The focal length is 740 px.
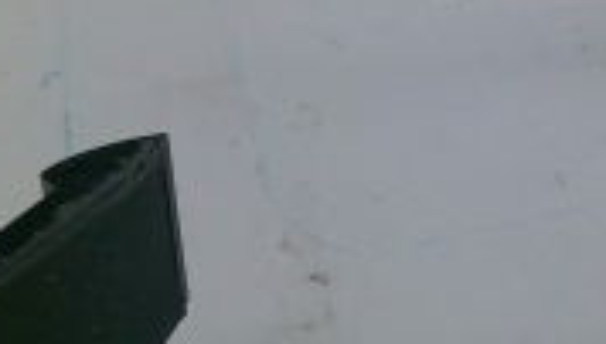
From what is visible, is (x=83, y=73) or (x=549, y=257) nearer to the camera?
(x=549, y=257)

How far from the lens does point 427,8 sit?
0.286 meters

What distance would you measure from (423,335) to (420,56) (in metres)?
0.112

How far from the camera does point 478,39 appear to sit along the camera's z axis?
0.274 m

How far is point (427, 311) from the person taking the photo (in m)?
0.199

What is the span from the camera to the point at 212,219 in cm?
22.1

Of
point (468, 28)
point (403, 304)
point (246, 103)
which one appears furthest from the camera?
point (468, 28)

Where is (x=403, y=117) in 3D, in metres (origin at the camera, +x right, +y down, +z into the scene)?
(0.034, -0.018, 0.247)

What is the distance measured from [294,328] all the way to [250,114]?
7.9 cm

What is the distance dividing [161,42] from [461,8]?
0.113 meters

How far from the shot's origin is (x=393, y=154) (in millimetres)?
236

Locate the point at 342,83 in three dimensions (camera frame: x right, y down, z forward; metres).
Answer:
(0.014, -0.031, 0.258)

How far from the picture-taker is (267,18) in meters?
0.280

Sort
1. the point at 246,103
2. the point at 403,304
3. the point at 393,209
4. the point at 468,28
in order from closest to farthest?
the point at 403,304
the point at 393,209
the point at 246,103
the point at 468,28

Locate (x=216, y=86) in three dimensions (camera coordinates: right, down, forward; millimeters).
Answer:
(-28, -29, 257)

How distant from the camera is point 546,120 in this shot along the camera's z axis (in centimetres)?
24.5

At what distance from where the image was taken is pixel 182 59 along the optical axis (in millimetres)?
265

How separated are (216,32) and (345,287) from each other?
0.379 feet

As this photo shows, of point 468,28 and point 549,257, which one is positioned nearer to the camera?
point 549,257

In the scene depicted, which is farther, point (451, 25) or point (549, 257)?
point (451, 25)

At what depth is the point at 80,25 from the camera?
276 millimetres

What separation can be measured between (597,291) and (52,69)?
0.186m
